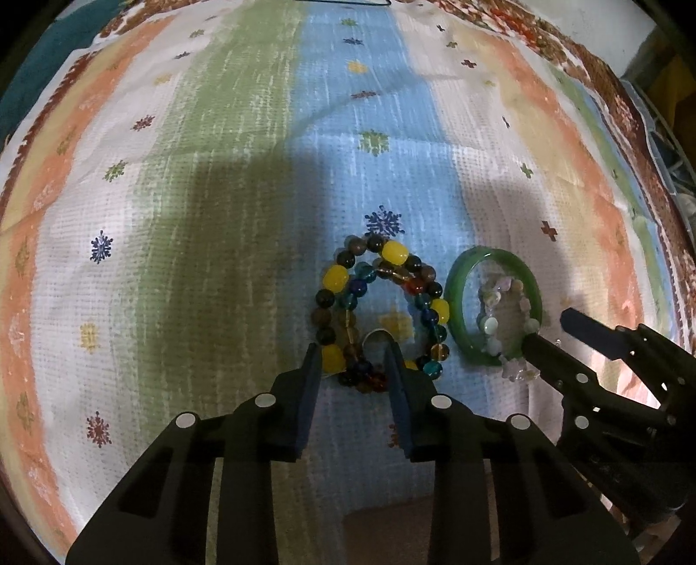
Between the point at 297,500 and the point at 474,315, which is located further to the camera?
the point at 474,315

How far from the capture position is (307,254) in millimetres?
139

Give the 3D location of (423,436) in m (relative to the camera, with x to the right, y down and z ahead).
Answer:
(0.020, 0.041, 0.064)

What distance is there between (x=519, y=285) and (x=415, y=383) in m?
0.115

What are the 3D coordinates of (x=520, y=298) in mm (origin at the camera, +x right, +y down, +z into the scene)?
(111, 8, 152)

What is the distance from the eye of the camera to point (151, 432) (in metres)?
0.097

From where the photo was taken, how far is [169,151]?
13.7 centimetres

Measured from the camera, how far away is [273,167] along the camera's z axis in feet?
0.479

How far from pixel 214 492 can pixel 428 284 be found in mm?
165

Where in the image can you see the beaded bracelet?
(383, 304)

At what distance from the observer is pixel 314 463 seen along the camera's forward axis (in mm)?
113

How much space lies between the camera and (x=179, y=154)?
13.7cm

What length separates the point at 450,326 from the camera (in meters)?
0.142

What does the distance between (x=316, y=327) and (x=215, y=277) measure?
5.9 cm

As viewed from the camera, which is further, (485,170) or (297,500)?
(485,170)

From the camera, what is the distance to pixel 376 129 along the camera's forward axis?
0.162 meters

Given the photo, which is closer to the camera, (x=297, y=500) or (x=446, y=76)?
(x=297, y=500)

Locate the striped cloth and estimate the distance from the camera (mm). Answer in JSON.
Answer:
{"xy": [217, 217], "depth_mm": 134}

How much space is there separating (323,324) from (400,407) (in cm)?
6.1
